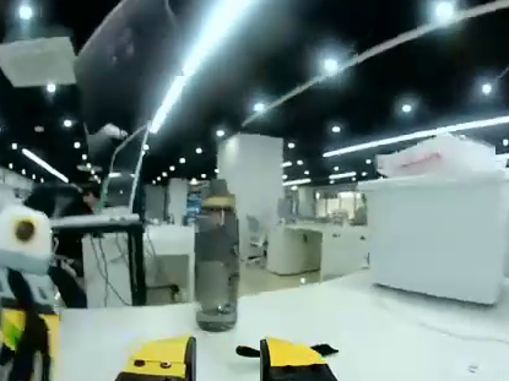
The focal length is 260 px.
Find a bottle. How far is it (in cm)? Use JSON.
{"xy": [216, 246], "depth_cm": 40.1}
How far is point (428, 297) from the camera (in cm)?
46.1
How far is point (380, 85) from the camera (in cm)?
312.7
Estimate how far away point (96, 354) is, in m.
0.276
